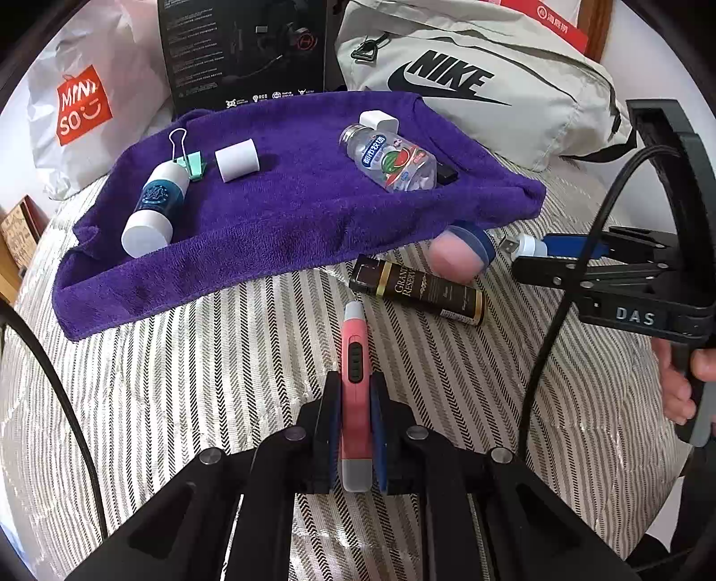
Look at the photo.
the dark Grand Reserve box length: 7.6cm.
